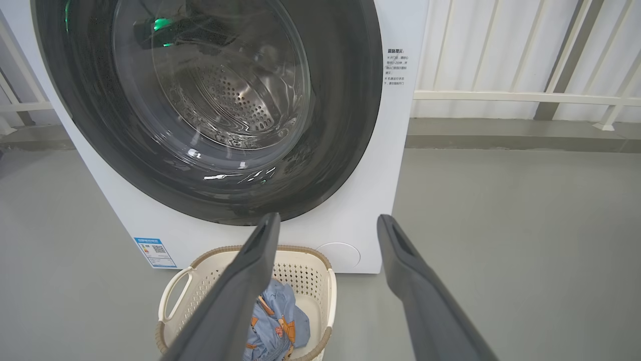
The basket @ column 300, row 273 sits 20.5 in from the camera.
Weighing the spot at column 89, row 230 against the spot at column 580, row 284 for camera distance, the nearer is the spot at column 580, row 284.
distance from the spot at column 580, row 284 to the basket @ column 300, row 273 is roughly 25.0 in
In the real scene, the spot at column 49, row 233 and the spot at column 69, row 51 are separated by 28.6 in, point to point.
